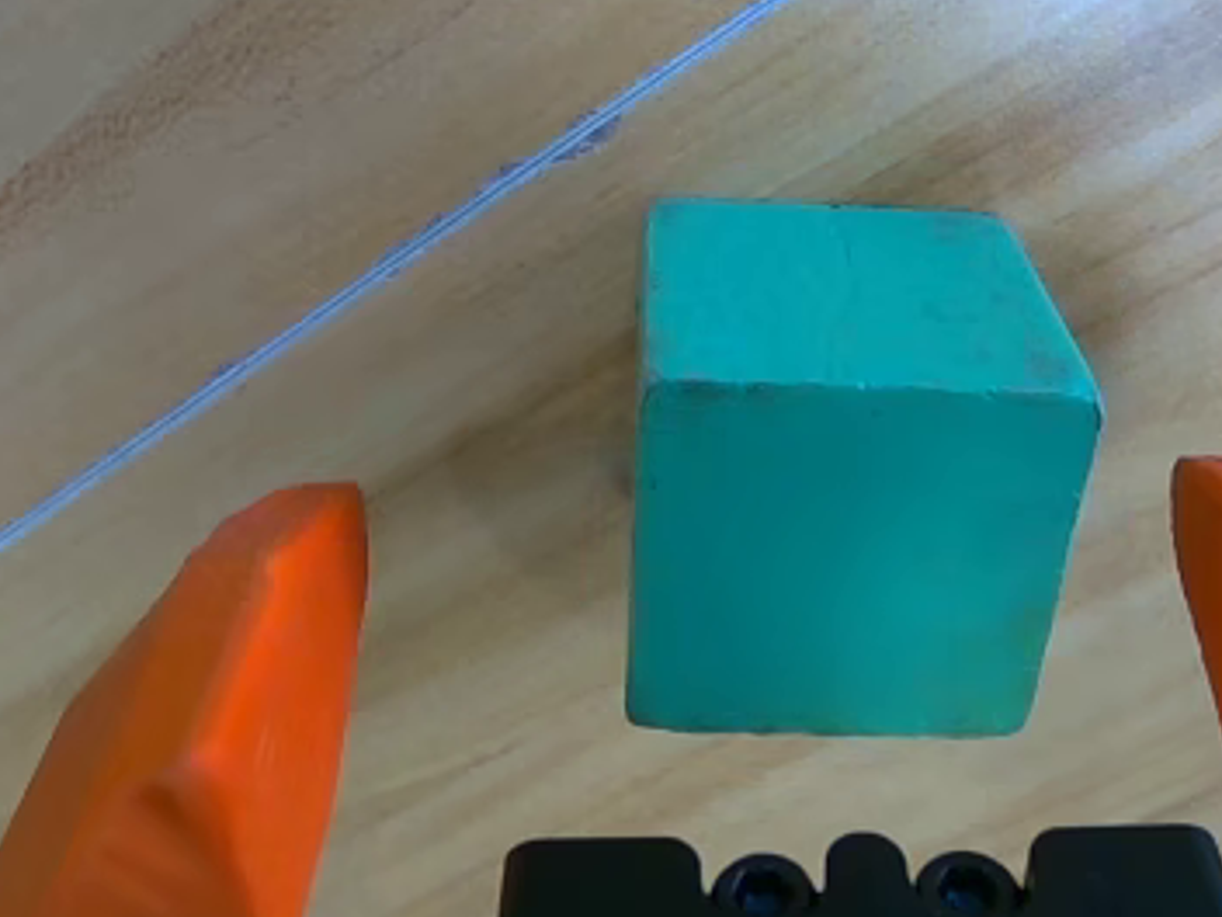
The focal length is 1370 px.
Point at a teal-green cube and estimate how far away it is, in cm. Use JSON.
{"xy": [873, 401], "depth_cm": 11.7}
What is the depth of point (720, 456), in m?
0.12
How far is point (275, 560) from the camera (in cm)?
11.9
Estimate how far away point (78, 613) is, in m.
0.18
